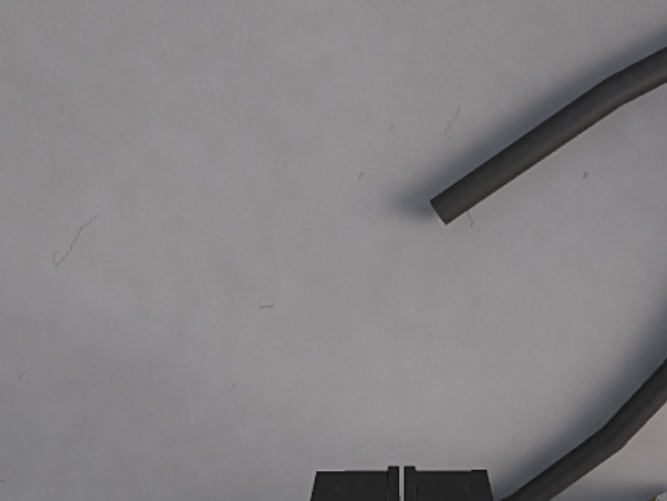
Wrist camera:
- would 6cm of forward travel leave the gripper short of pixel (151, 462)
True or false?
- False.
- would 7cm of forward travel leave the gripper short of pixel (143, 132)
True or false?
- False.
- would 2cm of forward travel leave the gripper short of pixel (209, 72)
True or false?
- True.
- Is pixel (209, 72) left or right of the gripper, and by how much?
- Left 0.035m.
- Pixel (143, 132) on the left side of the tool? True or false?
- True.
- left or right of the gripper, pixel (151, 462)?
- Left.
